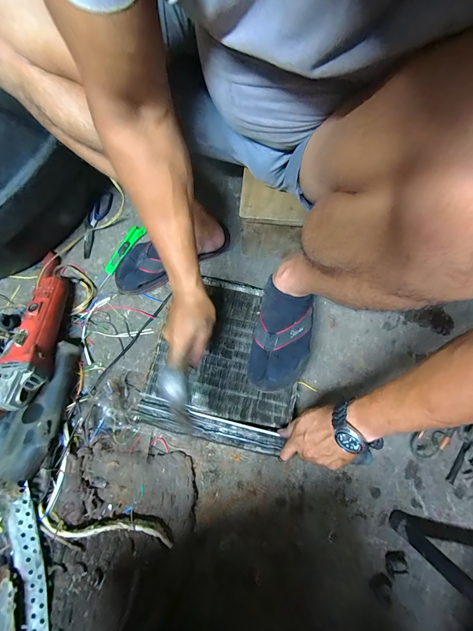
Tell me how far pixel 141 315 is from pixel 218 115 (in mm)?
400

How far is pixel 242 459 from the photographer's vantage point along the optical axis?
0.56 m

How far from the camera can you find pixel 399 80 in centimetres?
18.2

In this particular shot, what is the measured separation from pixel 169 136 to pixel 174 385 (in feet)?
1.03

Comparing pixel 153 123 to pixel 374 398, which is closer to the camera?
pixel 153 123

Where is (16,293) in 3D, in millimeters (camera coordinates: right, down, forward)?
(-487, -48, 674)

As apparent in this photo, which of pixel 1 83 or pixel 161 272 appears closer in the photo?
pixel 1 83

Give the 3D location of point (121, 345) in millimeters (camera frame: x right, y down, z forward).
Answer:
(-237, 62, 632)

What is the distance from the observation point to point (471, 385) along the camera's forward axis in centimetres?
29.3

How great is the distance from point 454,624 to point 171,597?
1.436ft

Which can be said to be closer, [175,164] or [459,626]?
[175,164]

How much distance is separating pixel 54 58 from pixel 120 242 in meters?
0.36

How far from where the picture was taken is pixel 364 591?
1.613 ft

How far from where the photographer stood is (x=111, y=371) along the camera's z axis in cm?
61.0

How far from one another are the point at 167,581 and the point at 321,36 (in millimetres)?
678

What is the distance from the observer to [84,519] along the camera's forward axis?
0.51 metres

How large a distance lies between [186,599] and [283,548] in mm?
166

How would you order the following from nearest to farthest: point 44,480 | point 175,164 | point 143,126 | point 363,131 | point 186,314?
1. point 363,131
2. point 143,126
3. point 175,164
4. point 186,314
5. point 44,480

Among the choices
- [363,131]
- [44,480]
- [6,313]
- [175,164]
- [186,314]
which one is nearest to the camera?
[363,131]

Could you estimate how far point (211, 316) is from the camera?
47.2 centimetres

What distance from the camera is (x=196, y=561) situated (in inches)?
19.61

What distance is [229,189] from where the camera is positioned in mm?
772

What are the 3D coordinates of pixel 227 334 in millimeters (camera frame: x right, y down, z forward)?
(-18, 37, 601)
